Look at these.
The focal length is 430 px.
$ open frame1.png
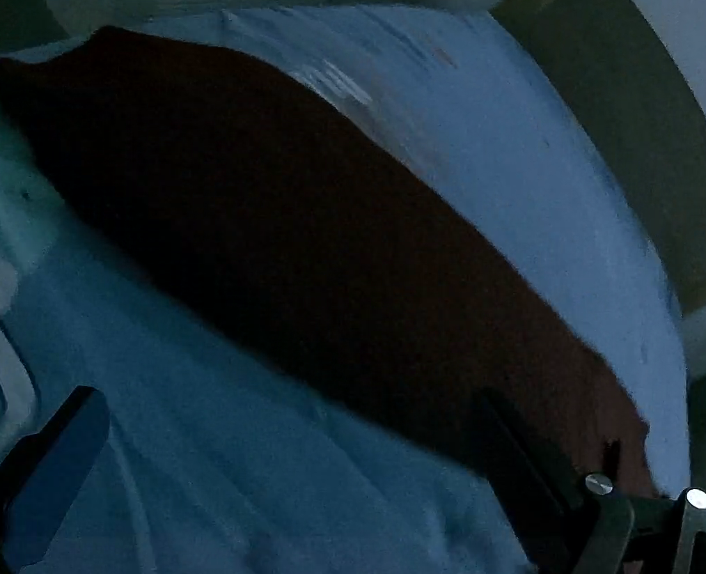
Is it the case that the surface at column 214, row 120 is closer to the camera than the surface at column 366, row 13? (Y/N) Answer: Y
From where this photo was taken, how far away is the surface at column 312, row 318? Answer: 173 millimeters
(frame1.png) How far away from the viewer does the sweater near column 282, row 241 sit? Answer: 180 millimeters
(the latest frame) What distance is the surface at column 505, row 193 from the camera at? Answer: 399 millimeters
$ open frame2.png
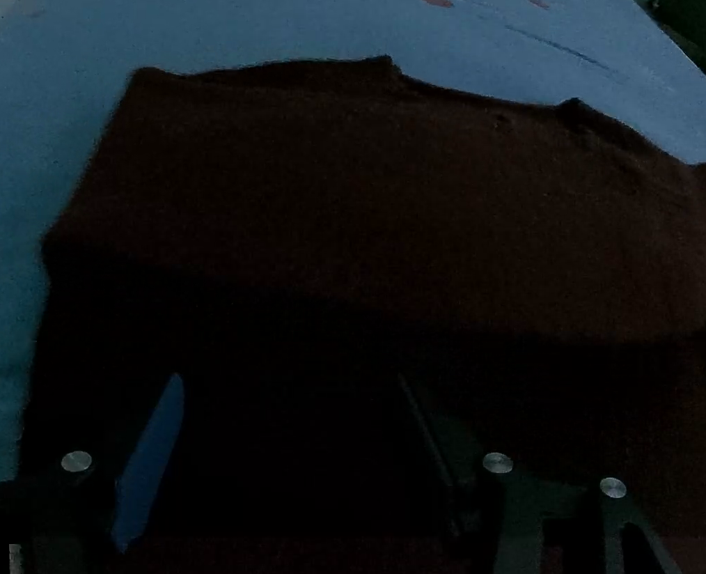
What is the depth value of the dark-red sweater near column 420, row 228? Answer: 204 millimeters
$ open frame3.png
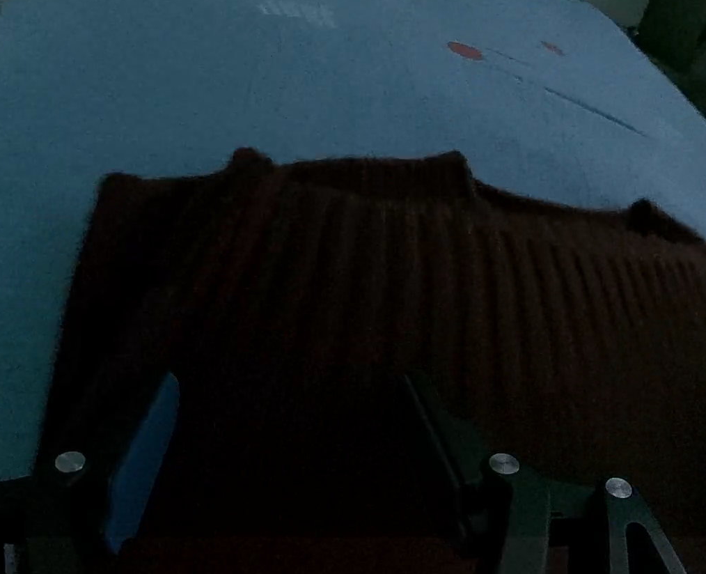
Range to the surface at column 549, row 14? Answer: 687 millimeters
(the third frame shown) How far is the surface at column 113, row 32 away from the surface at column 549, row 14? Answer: 815 millimeters
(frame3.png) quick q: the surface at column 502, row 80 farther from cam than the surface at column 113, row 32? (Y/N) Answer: Y
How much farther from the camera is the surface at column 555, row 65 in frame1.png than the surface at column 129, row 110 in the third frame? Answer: 1116 millimeters
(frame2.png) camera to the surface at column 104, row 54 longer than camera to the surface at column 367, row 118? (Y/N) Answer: Y
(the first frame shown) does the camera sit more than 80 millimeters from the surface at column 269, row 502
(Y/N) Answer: Y
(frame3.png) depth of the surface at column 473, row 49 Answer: 409 millimeters
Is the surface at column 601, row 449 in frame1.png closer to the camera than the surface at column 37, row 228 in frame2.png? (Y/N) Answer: N
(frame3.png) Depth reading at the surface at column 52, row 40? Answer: 288 millimeters
